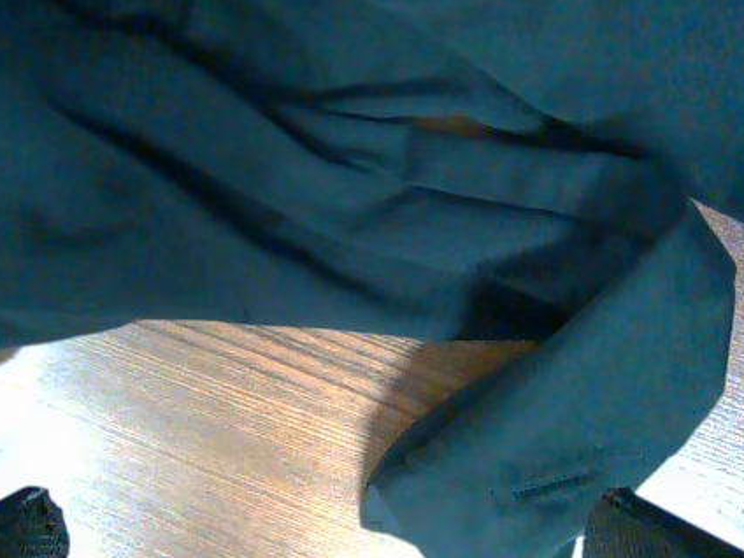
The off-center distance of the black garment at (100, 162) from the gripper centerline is 11.8 centimeters to the left.
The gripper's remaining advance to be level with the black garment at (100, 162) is 22.9 centimeters.
